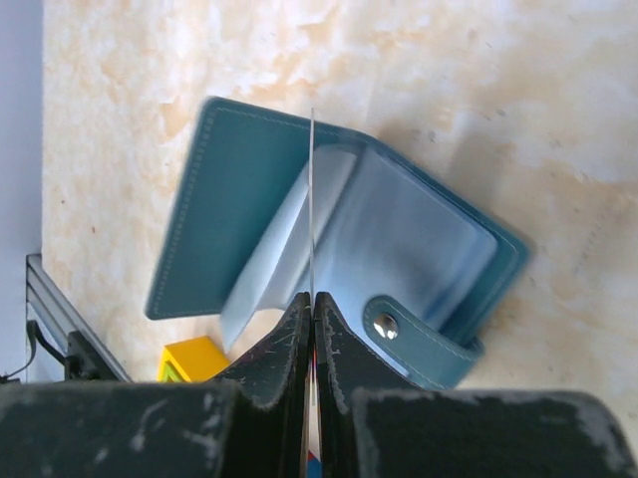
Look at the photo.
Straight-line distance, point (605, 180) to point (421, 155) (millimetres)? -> 67 mm
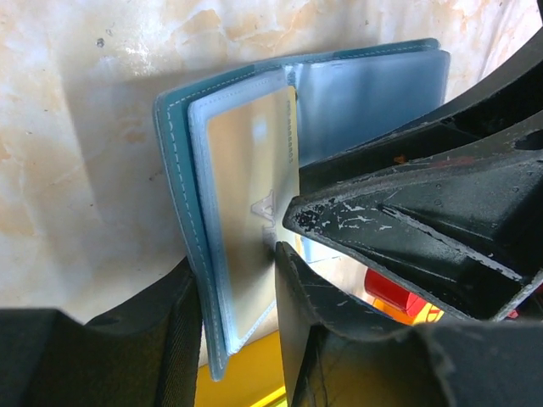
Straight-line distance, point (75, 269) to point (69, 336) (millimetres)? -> 96 mm
